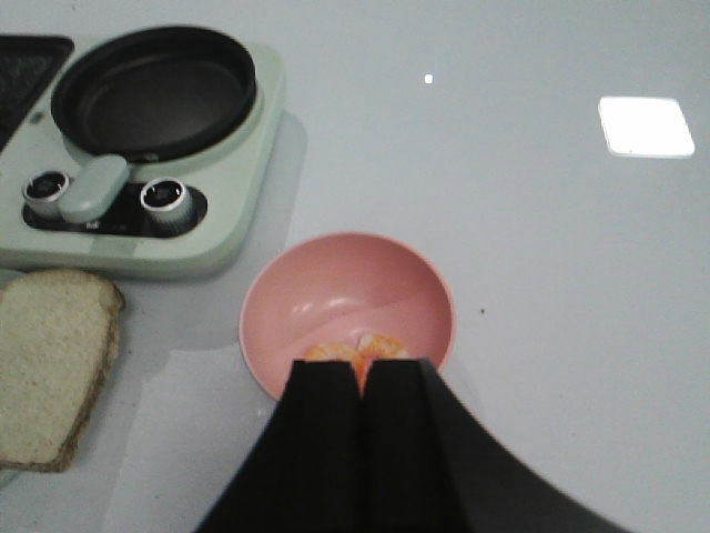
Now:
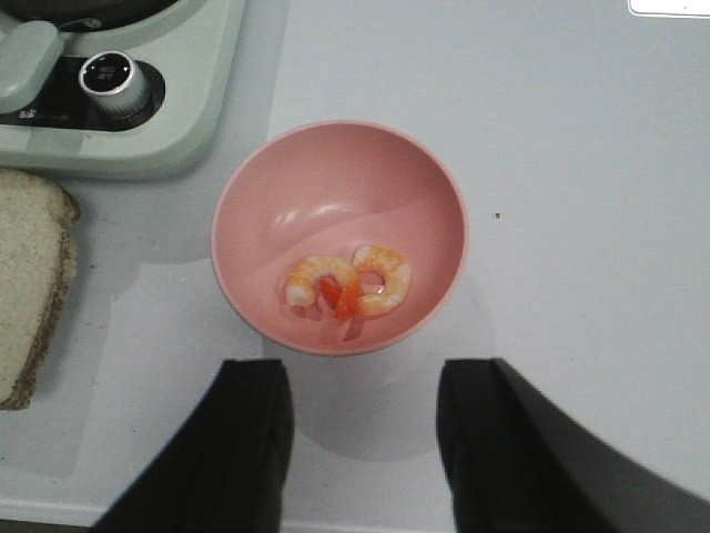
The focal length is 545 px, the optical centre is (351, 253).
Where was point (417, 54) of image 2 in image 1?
[412, 182]
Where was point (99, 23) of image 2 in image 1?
[156, 157]
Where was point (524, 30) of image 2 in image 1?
[500, 164]
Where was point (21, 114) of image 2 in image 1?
[87, 225]
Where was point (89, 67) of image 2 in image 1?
[149, 189]
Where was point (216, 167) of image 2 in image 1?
[242, 269]
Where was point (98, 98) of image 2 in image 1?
[153, 213]
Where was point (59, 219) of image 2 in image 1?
[108, 308]
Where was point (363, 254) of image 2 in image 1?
[366, 341]
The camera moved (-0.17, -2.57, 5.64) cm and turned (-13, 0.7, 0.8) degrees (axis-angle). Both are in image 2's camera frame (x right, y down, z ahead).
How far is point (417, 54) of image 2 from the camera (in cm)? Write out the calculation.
In image 1: (412, 182)
Lens distortion: small
Corrected for the turn = (412, 182) rotated by (13, -0.7, -0.8) degrees = (407, 49)
Disparity in x = 407 − 417 = -10 px
Pixels from centre = 407 − 351 = 56 px
Depth = (focal length × move right − pixels from centre × move ahead) ÷ disparity = (545 × (-0.17) − 56 × 5.64) ÷ (-10) = (-92.65 − 315.84) ÷ (-10) = -408.49 ÷ (-10) = 40.8 cm
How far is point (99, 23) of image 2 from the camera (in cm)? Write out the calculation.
In image 1: (156, 157)
Lens distortion: small
Corrected for the turn = (156, 157) rotated by (13, -0.7, -0.8) degrees = (132, 24)
Disparity in x = 132 − 99 = 33 px
Pixels from centre = 132 − 351 = -219 px
Depth = (focal length × move right − pixels from centre × move ahead) ÷ disparity = (545 × (-0.17) − (-219) × 5.64) ÷ 33 = (-92.65 − (-1235.16)) ÷ 33 = 1142.51 ÷ 33 = 34.6 cm
